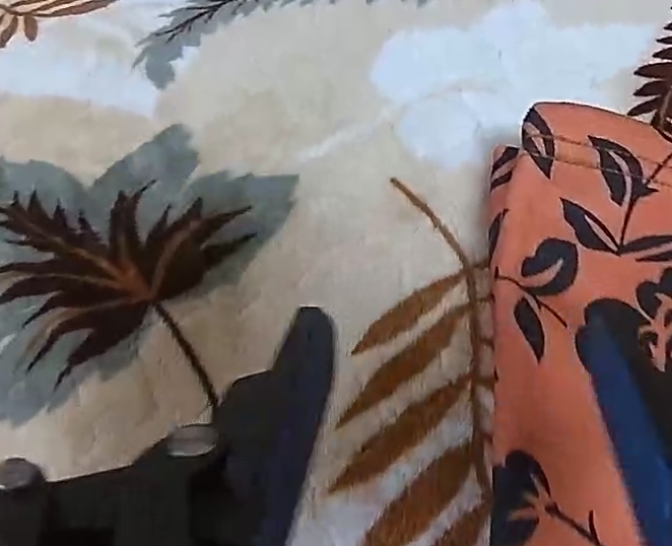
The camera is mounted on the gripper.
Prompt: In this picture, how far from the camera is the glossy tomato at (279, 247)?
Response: No glossy tomato in view, so I can't say.

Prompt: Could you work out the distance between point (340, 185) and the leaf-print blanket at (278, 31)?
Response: about 9.2 cm

